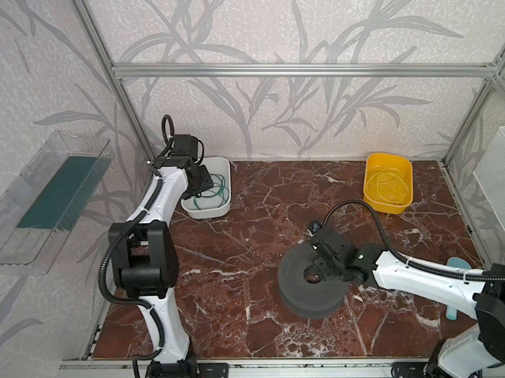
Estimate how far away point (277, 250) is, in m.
0.985
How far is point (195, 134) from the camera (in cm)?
119.0
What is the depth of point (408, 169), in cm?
114.3
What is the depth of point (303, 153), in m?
1.266
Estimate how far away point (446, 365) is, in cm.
62.5
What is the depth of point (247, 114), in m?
1.121
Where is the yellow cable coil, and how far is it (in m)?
(390, 183), 1.135 m
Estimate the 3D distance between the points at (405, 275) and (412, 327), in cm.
39.5
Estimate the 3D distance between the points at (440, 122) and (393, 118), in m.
0.180
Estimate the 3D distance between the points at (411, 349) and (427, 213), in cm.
46.2
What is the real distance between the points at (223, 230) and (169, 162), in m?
0.396
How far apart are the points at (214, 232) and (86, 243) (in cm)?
36.2
